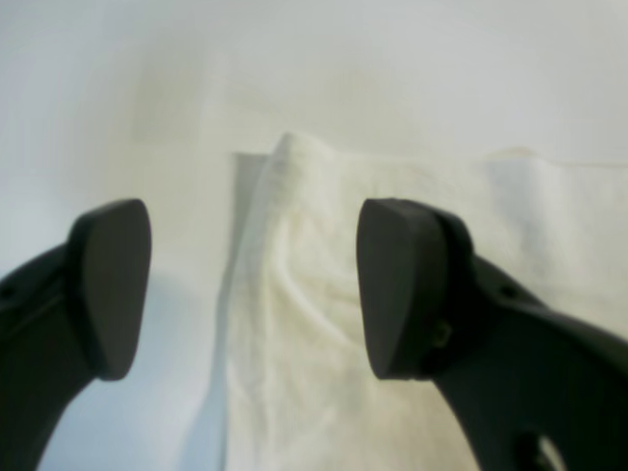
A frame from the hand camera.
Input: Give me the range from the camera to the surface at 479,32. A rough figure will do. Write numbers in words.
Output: Nine inches
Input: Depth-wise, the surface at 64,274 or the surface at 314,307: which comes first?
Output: The surface at 64,274
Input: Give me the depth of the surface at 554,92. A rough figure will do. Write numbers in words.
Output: Nine inches
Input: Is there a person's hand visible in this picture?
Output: No, there is no hand in view.
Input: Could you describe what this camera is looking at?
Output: Two dark gripper fingers reach in from the left and right edges over a pale, cream-coloured piece of fabric. The fabric lies on a light, whitish surface, with some soft creases and shadow along its left edge. The picture is rather blurry.
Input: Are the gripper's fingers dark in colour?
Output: Yes, both fingers are black or very dark grey.
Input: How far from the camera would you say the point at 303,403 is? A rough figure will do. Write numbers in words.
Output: Six inches
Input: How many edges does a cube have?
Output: A cube has twelve edges.
